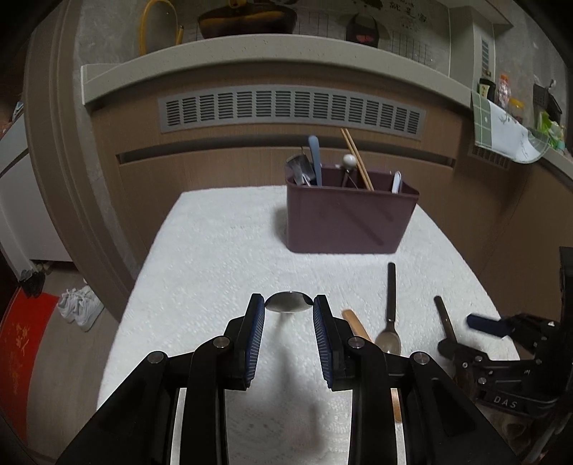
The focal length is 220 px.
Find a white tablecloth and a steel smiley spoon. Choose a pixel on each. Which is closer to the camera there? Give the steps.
White tablecloth: at (215, 250), depth ≈ 31.1 cm
Steel smiley spoon: at (289, 301), depth ≈ 12.7 cm
Compare the depths: 12.7 < 31.1
Answer: steel smiley spoon
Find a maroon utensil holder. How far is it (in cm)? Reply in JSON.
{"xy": [348, 218], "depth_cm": 27.7}
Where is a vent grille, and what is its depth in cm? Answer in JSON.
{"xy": [289, 107], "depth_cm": 37.3}
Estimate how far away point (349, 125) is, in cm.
40.1
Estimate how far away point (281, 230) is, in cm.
35.4
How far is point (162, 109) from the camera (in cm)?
33.8
